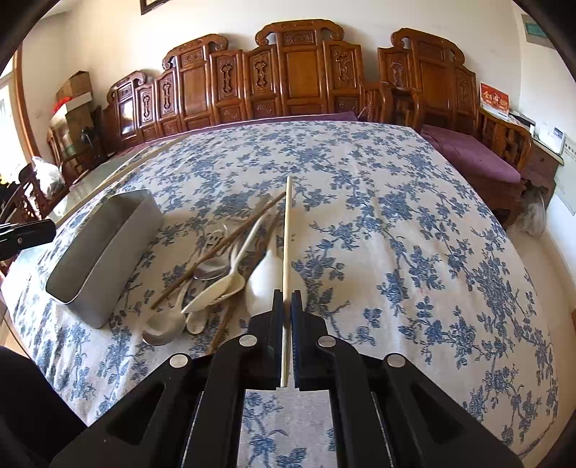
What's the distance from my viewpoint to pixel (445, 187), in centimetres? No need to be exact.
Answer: The z-distance from the camera to pixel (445, 187) is 31 centimetres.
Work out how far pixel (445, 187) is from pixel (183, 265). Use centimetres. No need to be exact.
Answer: The actual distance between pixel (445, 187) and pixel (183, 265) is close to 42 centimetres.
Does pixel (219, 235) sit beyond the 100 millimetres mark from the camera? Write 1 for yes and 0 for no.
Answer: 1
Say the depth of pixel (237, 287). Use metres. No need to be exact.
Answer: In camera coordinates, pixel (237, 287) has a depth of 0.19 metres.
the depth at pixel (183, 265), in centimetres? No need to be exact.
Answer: The distance from the camera to pixel (183, 265) is 24 centimetres.
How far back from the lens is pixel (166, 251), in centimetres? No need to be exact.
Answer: Pixel (166, 251) sits 26 centimetres from the camera.
